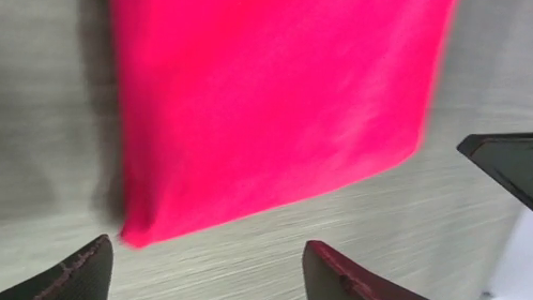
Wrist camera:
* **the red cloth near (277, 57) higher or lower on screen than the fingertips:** higher
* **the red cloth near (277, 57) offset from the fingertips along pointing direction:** 0.08 m
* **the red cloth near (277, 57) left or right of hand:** right
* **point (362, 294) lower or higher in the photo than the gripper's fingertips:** lower
